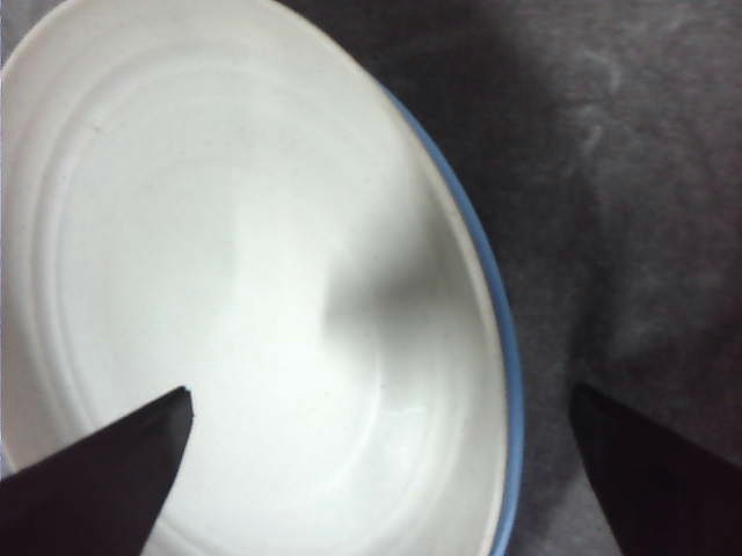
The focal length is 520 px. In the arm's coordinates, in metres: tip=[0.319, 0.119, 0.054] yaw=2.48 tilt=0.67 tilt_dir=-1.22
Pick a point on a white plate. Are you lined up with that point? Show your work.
White plate: pixel (232, 291)
Going straight down, the gripper lands at: (424, 385)
Error right in the image ≈ -0.068 m
Error up in the image ≈ 0.022 m
Image right, in the arm's axes = (cos(yaw), sin(yaw)) = (cos(2.48), sin(2.48)) = (-0.789, 0.614)
Image up, in the arm's axes = (-sin(yaw), cos(yaw)) = (-0.614, -0.789)
Move = error right × image right + error up × image up = -0.068 × (-0.789, 0.614) + 0.022 × (-0.614, -0.789) = (0.040, -0.059) m
New position = tip + move = (0.319, 0.119) + (0.040, -0.059) = (0.359, 0.060) m
Length of the move = √(0.040² + (-0.059)²) = 0.071 m
Lined up (within 0.02 m)? 0.071 ≥ 0.02, so no
